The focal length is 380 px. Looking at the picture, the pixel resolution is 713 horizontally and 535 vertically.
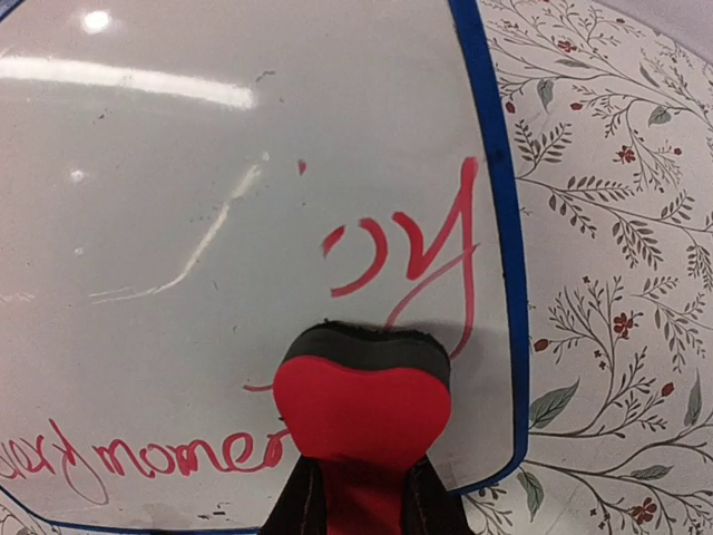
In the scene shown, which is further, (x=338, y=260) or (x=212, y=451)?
(x=212, y=451)

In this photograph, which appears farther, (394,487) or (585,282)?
(585,282)

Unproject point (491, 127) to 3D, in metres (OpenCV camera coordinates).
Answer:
(0.028, -0.029, 0.073)

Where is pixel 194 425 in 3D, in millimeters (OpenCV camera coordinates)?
(-52, 50, 106)

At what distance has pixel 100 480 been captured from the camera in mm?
121

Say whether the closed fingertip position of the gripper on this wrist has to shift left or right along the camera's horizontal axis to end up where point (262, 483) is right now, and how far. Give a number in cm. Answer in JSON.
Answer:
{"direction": "left", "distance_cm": 3.7}

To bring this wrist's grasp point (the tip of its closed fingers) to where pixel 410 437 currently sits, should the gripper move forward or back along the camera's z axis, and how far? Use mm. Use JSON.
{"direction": "back", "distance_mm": 19}

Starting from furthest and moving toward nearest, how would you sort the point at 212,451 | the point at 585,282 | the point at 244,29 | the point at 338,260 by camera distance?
1. the point at 585,282
2. the point at 212,451
3. the point at 338,260
4. the point at 244,29

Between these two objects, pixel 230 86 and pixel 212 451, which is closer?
pixel 230 86

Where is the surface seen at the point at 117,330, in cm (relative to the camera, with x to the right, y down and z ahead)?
(-6.6, 1.8, 8.8)

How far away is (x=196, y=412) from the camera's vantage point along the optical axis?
0.338 ft

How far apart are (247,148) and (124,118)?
29mm

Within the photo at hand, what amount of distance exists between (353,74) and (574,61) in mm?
258

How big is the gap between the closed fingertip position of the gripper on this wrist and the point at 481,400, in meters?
0.04

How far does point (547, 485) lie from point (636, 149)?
0.697ft

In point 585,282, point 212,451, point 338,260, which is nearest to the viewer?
point 338,260

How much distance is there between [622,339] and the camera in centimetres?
16.5

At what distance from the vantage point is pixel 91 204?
7.3cm

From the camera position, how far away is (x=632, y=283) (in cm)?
17.3

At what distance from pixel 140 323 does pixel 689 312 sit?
261mm

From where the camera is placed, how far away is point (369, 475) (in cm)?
7.8

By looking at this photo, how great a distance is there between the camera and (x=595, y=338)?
0.17 meters

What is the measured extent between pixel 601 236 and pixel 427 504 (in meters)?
0.18

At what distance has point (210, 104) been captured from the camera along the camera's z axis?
0.07 metres

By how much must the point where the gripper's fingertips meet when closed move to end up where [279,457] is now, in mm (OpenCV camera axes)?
(-28, 12, 21)

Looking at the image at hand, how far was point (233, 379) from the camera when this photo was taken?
0.10m

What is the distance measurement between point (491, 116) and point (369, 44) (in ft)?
0.10
